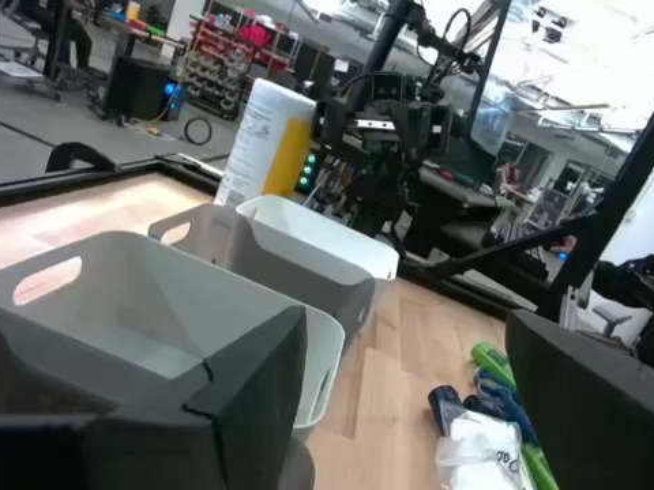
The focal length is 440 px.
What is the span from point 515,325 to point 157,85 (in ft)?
12.525

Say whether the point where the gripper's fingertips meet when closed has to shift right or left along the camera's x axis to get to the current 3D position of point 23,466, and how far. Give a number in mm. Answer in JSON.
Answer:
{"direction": "left", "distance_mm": 45}

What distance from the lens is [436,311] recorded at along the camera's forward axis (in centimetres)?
54.4

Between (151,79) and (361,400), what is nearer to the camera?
(361,400)

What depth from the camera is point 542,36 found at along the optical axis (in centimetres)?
340.9

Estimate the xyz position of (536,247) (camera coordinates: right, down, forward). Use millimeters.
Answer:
(375, 4, 757)

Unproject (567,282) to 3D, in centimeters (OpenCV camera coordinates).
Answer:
(41.0, 6.4, 71.5)

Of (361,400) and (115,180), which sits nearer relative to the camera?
(361,400)

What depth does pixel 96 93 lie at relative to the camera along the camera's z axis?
3529 mm

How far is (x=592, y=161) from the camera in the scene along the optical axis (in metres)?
3.311

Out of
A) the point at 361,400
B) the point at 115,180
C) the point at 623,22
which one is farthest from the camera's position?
the point at 623,22

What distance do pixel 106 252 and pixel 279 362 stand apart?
0.319 meters

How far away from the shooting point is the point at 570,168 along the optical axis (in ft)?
11.098

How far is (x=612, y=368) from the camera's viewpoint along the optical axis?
0.069 m

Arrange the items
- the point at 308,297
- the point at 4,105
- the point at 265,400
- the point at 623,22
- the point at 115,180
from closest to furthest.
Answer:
the point at 265,400 → the point at 308,297 → the point at 115,180 → the point at 4,105 → the point at 623,22

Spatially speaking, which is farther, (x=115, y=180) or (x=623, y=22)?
(x=623, y=22)

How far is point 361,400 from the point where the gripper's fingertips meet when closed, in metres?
0.255

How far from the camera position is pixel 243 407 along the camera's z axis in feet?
0.225

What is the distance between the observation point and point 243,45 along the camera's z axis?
3.466 metres

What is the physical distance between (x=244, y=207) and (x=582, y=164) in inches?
141.40

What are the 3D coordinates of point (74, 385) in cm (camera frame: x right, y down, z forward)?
(-13.1, 7.3, 24.0)

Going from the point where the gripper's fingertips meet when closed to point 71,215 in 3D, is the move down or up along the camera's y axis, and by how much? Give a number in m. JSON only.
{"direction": "up", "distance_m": 0.053}

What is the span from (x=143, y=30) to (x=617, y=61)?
3741 millimetres

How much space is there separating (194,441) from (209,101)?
392.4 cm

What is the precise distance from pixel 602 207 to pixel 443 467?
55.0cm

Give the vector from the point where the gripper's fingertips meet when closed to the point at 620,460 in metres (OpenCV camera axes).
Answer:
(0.023, 0.012, -0.047)

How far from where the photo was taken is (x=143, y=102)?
3.428m
